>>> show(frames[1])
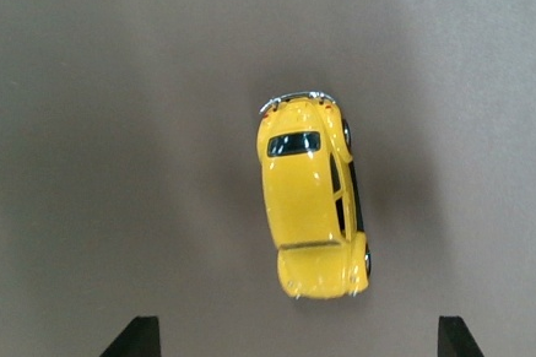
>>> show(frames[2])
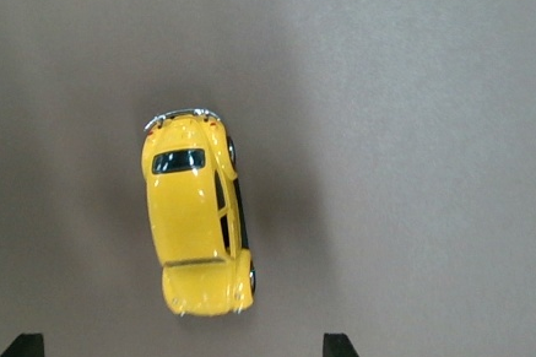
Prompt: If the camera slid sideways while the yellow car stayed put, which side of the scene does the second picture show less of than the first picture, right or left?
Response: left

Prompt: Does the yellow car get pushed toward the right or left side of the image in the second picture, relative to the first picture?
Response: left

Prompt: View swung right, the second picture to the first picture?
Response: no

